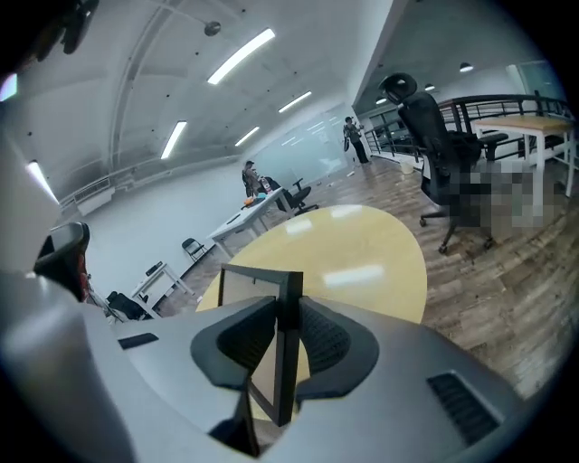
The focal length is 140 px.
Estimate the camera's range to the spot at pixel (300, 106). Answer: The spot at pixel (300, 106) appears at a camera distance of 4.27 meters.
Find the distance between the spot at pixel (275, 239) and the camera. Answer: In camera coordinates, the spot at pixel (275, 239) has a depth of 0.52 meters.
the depth at the spot at pixel (304, 201)? Answer: The estimated depth of the spot at pixel (304, 201) from the camera is 3.59 meters.
Could you work out the distance between the spot at pixel (300, 106) and the spot at pixel (250, 150)? Answer: From the spot at pixel (300, 106) to the spot at pixel (250, 150) it is 2.96 meters.
The spot at pixel (309, 112) vs the spot at pixel (250, 150): is the first one farther from the camera? Answer: No.
What distance separates the spot at pixel (401, 226) from the camera? Answer: The distance between the lens and the spot at pixel (401, 226) is 0.23 meters.
What's the camera depth reading for the spot at pixel (270, 150)? Answer: The spot at pixel (270, 150) appears at a camera distance of 5.57 meters.
